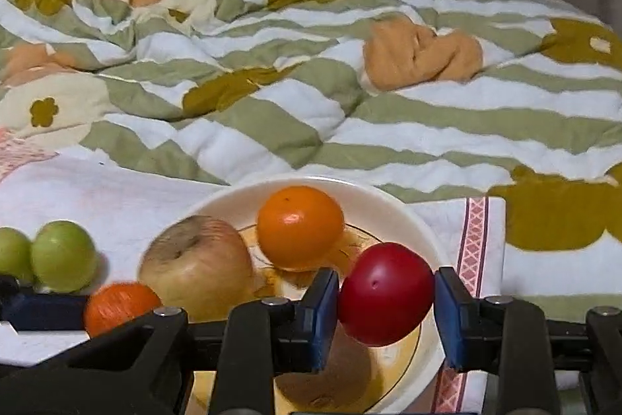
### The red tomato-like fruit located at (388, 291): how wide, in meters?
0.025m

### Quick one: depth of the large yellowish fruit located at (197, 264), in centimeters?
25.3cm

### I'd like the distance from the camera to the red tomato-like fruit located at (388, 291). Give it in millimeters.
135mm

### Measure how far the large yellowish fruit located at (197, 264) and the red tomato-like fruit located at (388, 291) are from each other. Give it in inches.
6.2in

